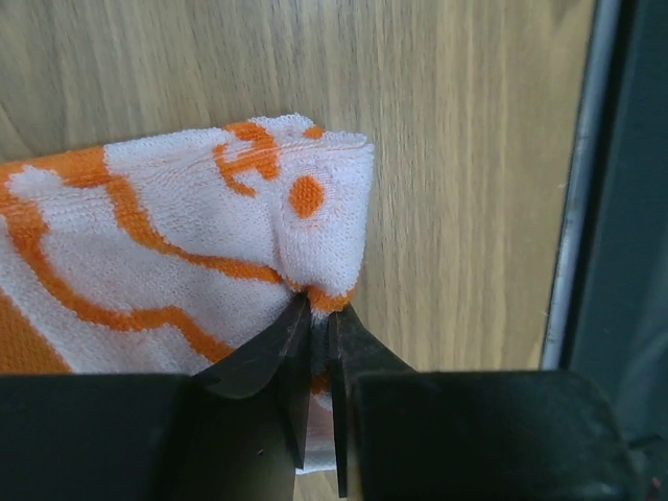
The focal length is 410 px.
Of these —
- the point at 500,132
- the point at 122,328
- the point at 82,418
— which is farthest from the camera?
the point at 500,132

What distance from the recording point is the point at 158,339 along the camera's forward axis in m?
0.14

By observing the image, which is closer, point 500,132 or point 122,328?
point 122,328

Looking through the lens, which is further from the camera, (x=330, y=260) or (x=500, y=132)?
(x=500, y=132)

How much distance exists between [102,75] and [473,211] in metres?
0.13

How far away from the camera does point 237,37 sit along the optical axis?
118 mm

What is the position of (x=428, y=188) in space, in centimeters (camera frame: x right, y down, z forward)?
(3.4, -2.5, 15.3)

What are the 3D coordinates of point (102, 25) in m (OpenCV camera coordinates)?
(-0.062, -0.062, 0.108)

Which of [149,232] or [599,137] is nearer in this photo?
[149,232]

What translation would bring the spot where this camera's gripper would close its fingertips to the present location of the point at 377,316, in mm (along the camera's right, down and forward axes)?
(22, 8, 17)

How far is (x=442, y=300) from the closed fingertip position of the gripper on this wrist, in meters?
0.06

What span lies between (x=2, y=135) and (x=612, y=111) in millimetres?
213

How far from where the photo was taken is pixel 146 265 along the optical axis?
0.420 ft

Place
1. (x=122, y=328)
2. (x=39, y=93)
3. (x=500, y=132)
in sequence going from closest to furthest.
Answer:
1. (x=39, y=93)
2. (x=122, y=328)
3. (x=500, y=132)

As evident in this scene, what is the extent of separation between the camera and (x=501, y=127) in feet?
0.50

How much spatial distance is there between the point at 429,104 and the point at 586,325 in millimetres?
144

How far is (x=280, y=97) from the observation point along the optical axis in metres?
0.13

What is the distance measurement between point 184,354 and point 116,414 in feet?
0.36

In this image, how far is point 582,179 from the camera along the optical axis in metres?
0.17

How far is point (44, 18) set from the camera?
0.10m

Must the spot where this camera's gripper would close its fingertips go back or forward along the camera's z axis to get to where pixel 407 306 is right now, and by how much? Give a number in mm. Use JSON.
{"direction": "forward", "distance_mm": 19}

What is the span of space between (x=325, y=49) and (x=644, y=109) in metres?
0.14

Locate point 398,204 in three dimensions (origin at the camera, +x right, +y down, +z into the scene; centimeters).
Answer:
(2.3, -1.9, 15.1)

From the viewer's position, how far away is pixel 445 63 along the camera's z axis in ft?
0.45

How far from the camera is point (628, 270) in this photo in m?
0.20

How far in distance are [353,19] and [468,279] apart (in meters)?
0.11

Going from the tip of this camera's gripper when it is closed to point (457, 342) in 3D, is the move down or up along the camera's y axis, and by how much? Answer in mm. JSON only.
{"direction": "down", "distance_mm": 23}
